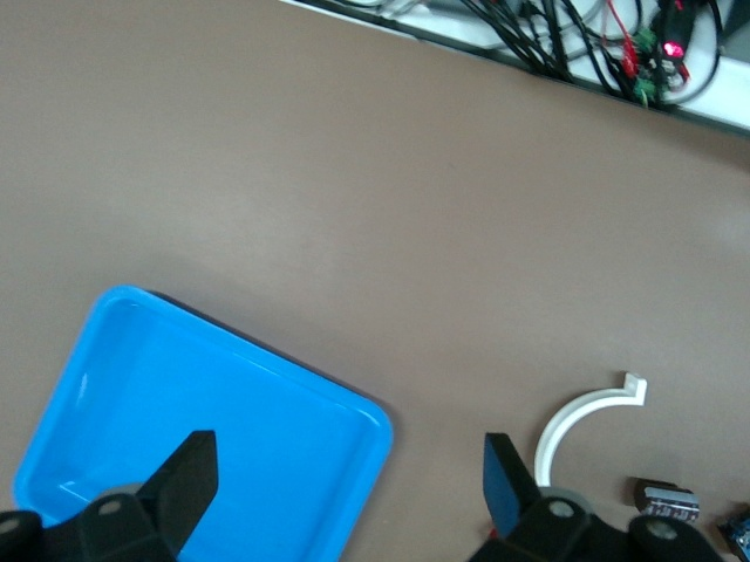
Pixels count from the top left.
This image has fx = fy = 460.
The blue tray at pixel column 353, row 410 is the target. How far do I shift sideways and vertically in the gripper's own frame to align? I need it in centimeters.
1.7 to the left; 9.4 down
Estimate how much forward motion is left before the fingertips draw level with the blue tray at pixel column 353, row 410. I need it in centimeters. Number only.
30.1
